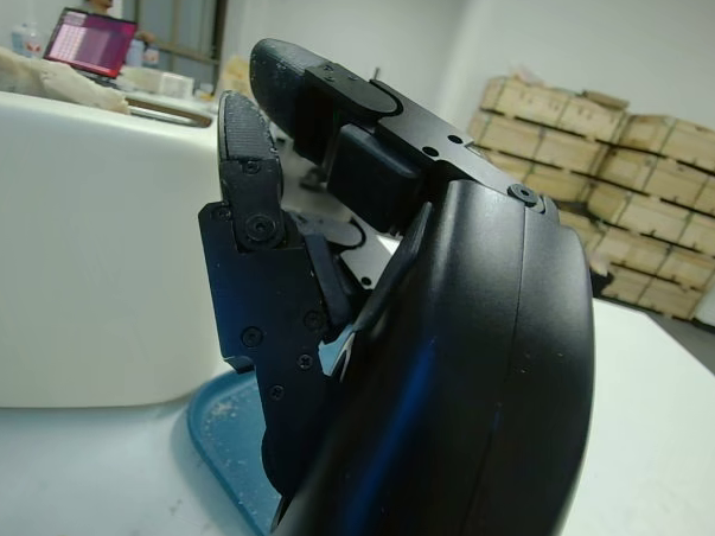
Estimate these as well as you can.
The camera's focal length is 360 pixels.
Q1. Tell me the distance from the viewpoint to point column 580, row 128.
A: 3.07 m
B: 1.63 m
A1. A: 3.07 m

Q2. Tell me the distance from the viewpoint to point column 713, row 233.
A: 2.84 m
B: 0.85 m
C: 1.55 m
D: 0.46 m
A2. A: 2.84 m

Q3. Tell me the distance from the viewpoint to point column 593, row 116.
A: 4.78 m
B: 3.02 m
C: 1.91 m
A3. B: 3.02 m

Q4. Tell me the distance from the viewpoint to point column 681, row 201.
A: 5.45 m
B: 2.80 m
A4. B: 2.80 m

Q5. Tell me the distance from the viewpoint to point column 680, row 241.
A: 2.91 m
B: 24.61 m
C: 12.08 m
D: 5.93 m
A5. A: 2.91 m

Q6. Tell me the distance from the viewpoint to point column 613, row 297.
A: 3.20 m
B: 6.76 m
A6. A: 3.20 m

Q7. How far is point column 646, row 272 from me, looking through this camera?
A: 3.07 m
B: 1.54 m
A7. A: 3.07 m

